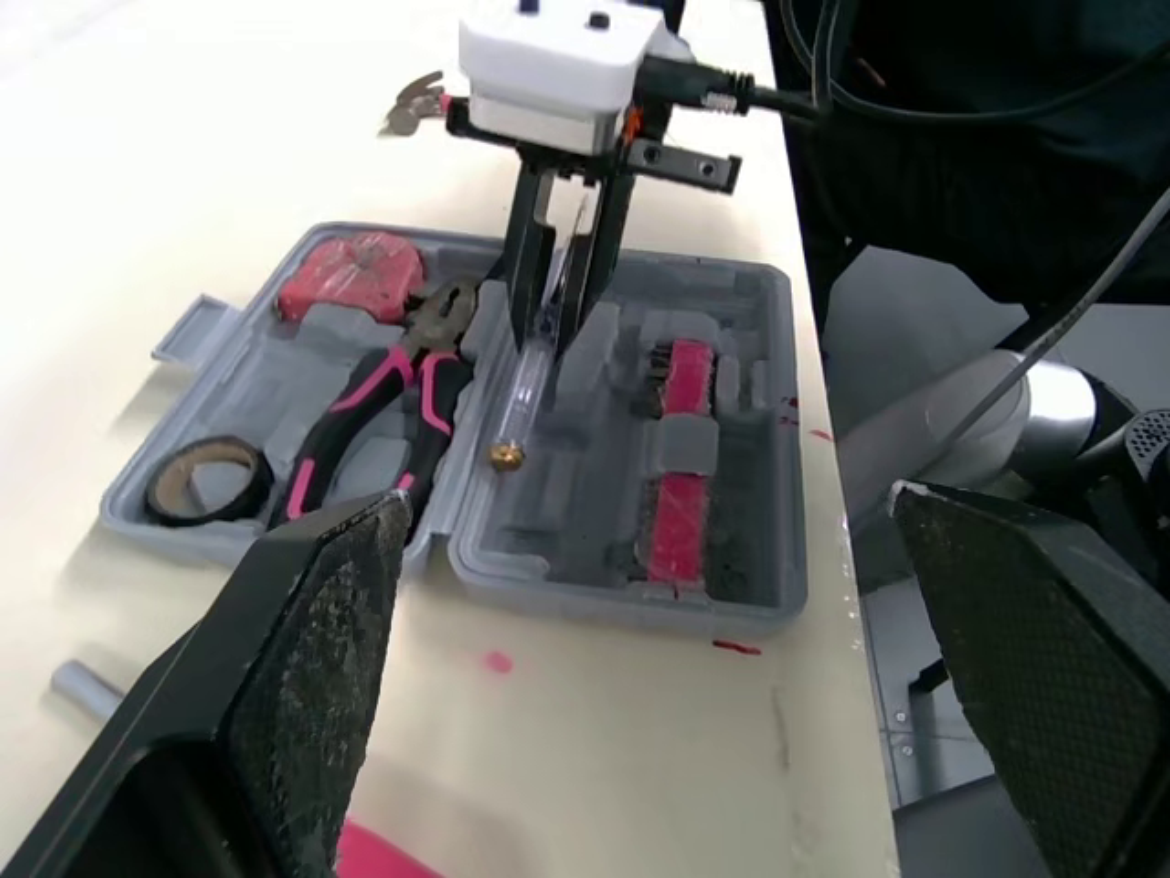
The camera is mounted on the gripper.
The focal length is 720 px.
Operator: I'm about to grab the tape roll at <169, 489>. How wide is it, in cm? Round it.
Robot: 4 cm
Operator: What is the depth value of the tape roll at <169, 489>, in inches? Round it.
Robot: 10 in
